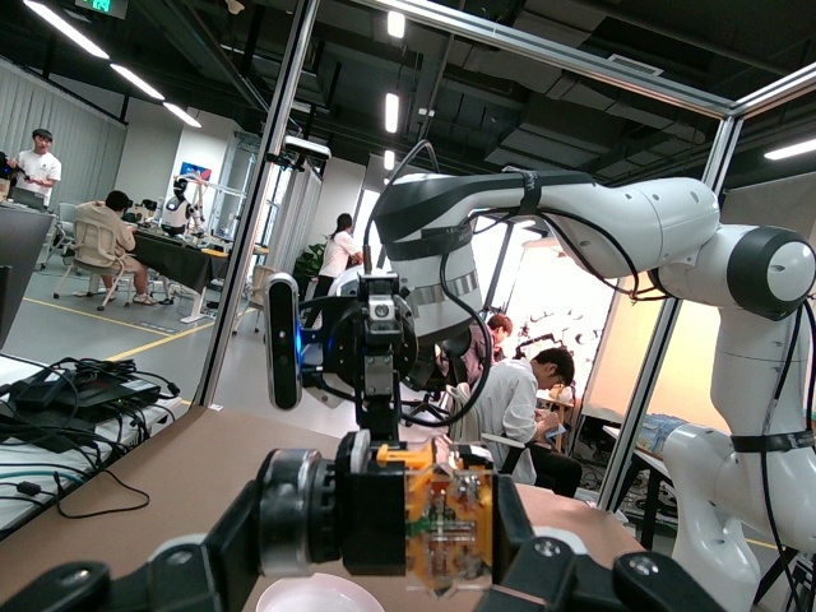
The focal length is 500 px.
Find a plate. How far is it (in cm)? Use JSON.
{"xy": [321, 592], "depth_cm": 71.0}
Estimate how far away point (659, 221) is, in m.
0.562
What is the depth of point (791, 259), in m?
0.570
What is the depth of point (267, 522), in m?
0.141
